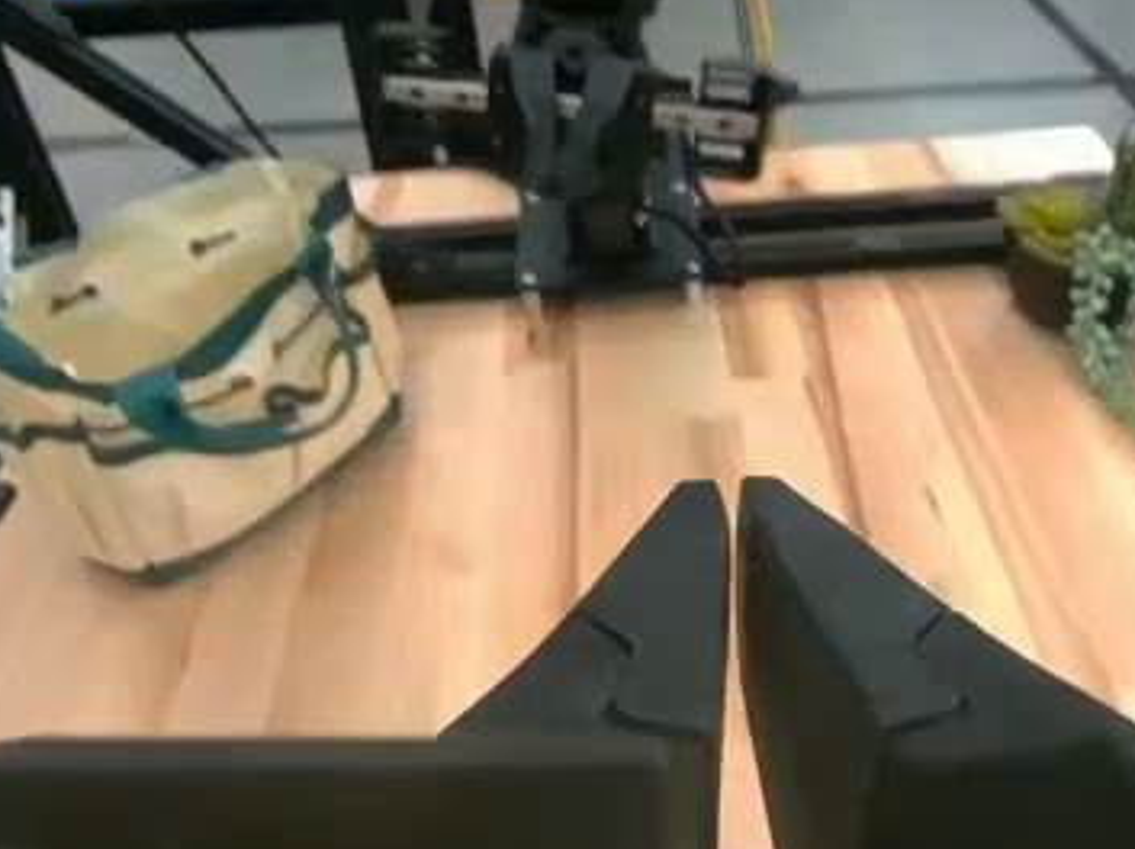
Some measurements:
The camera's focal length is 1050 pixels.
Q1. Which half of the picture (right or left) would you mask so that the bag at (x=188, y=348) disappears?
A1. Left

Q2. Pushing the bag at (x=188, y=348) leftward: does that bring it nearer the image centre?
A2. No

